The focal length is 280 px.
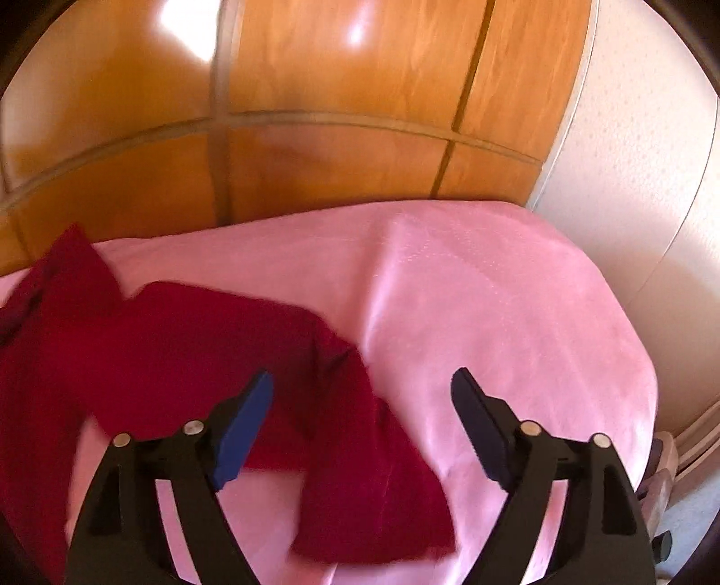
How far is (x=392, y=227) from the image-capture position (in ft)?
1.29

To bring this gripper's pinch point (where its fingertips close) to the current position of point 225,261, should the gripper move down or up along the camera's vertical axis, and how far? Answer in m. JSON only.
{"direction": "up", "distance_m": 0.084}

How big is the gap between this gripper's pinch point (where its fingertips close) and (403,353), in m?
0.12

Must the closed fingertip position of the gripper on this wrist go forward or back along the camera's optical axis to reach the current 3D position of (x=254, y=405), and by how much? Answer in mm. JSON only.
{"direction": "back", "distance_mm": 40}

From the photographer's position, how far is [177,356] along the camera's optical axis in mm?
193

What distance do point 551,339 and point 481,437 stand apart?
30.0 centimetres

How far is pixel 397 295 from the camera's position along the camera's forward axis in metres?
0.29

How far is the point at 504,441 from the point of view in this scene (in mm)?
63

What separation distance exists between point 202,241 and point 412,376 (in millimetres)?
305

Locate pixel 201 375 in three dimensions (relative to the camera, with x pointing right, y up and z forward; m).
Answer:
(-0.124, -0.058, 0.190)

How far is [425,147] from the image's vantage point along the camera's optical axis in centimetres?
41.4

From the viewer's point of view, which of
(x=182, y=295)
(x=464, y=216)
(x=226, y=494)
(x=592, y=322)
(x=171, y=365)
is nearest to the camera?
(x=226, y=494)

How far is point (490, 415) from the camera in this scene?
0.243 ft

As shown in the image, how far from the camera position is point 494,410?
0.08m

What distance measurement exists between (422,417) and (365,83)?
1.306 ft

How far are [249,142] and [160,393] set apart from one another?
31.5 centimetres

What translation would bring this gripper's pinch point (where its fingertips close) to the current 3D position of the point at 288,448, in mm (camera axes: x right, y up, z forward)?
(-51, -67, 44)

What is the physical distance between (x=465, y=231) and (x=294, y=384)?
358 mm

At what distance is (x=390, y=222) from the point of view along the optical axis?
0.40 meters

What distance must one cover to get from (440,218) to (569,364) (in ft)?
0.98

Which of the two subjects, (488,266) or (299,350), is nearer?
(299,350)

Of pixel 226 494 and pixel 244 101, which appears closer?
pixel 226 494

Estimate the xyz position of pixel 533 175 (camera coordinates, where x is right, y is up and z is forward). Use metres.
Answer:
(0.462, 0.334, 0.575)

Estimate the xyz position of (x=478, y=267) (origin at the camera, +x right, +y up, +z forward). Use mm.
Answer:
(168, 47, 363)

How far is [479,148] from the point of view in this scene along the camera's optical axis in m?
0.45

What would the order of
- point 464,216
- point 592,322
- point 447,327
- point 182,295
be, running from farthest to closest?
point 464,216, point 592,322, point 447,327, point 182,295

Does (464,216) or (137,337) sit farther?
(464,216)
